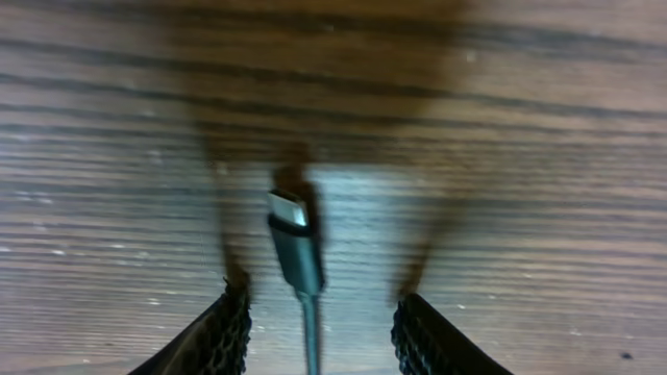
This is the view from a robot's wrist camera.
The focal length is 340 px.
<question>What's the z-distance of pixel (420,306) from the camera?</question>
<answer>Roughly 3.3 in</answer>
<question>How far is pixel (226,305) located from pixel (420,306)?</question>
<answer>Roughly 1.9 in</answer>
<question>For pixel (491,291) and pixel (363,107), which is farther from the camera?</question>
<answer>Pixel (491,291)</answer>
